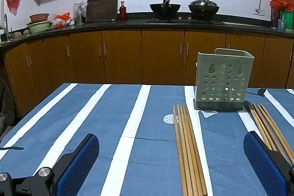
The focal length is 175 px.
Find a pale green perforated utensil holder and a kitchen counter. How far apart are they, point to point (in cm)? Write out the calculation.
Pale green perforated utensil holder: at (222, 81), depth: about 39.7 cm
Kitchen counter: at (172, 25), depth: about 144.2 cm
Offset across the image: about 51.0 cm
Depth offset = 144.2 - 39.7 = 104.5 cm
Distance = sqrt(offset across the image^2 + depth offset^2) = sqrt(51.0^2 + 104.5^2) = 116.3 cm
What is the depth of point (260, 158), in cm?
9.0
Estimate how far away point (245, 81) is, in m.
0.393
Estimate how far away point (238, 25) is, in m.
1.620
